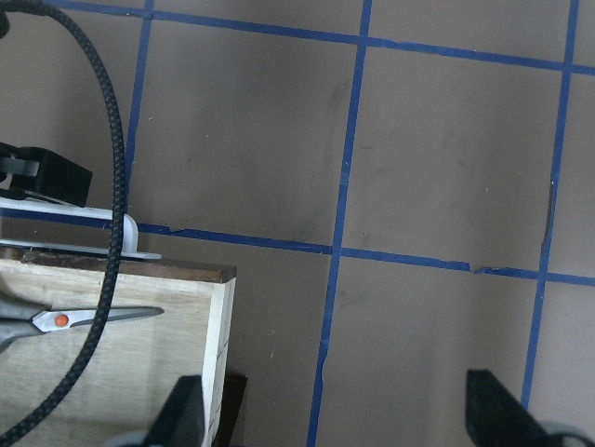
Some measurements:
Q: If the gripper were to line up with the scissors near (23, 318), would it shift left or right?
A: left
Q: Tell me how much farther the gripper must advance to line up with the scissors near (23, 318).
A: around 177 mm
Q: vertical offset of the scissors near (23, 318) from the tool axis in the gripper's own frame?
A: down: 36 mm
